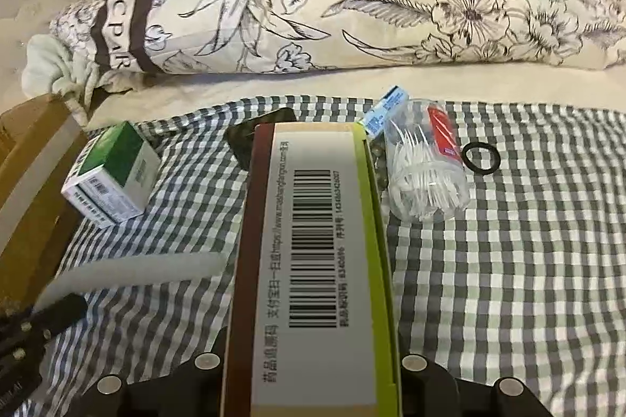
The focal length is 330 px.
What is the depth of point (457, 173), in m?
0.222
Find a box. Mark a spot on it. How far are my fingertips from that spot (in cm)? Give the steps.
Where the fingertips would meet: at (313, 306), depth ≈ 12.9 cm
Box: at (311, 356), depth ≈ 7.5 cm
Forward = object depth − fingertip depth = 7.5 − 12.9 = -5.4 cm
Right of the fingertips ≈ -0.1 cm
Down from the fingertips ≈ -0.2 cm
Straight-line distance = √(forward² + right² + down²) = √((-5.4)² + (-0.1)² + (-0.2)²) = 5.4 cm
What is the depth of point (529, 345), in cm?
17.8
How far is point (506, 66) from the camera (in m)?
0.357
